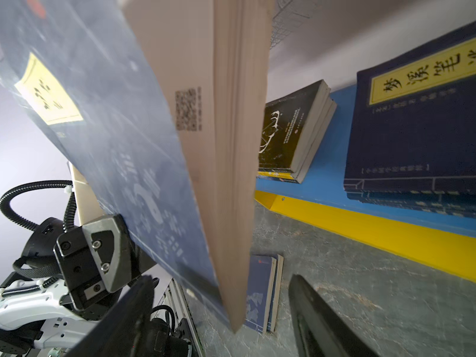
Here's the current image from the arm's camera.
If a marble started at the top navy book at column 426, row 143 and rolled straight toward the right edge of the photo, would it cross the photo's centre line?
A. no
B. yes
A. no
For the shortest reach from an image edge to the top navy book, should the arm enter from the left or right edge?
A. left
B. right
B. right
